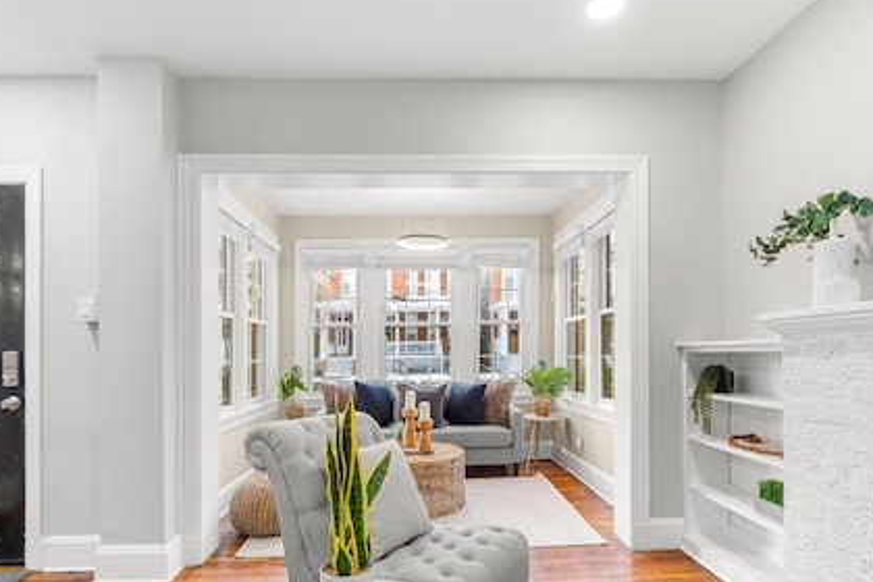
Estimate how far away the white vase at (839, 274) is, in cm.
227.1
